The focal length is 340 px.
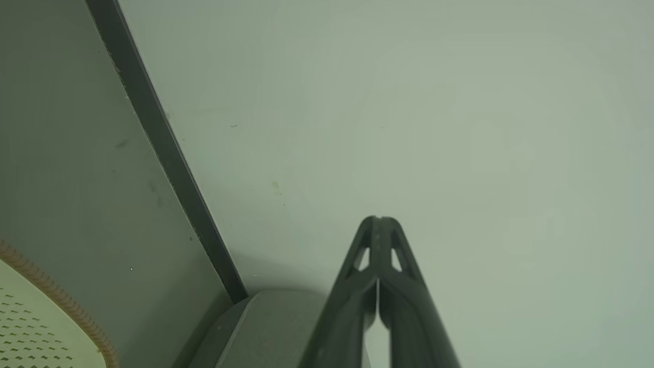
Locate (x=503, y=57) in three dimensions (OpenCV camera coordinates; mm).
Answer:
(258, -187, 471)

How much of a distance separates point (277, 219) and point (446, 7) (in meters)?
0.488

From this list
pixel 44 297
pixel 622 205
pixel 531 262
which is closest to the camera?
pixel 44 297

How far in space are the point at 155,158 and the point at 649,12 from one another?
2.722ft

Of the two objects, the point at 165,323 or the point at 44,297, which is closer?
the point at 44,297

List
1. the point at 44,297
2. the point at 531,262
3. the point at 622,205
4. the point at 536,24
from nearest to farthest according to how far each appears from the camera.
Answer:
the point at 44,297 < the point at 536,24 < the point at 622,205 < the point at 531,262

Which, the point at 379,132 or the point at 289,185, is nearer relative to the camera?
the point at 379,132

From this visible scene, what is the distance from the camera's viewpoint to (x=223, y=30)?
55.5cm

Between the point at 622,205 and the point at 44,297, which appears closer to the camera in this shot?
the point at 44,297

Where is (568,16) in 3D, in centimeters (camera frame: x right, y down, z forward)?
(32.6, -23.0, 42.2)

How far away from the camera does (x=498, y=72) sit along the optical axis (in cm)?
48.2

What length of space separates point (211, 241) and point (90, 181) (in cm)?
28.6

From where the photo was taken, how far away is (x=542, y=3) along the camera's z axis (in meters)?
0.427

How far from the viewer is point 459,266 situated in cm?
67.3

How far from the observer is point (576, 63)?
17.49 inches

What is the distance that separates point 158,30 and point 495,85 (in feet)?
1.741

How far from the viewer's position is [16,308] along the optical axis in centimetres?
35.4

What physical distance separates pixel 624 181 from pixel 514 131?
0.215 metres

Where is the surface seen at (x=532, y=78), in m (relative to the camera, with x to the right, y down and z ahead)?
(0.306, -0.160, 0.473)

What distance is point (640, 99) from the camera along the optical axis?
0.439m

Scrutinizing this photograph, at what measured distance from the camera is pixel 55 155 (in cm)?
51.7

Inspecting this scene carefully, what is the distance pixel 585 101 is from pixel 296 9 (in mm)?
453

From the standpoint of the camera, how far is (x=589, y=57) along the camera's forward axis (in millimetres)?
436
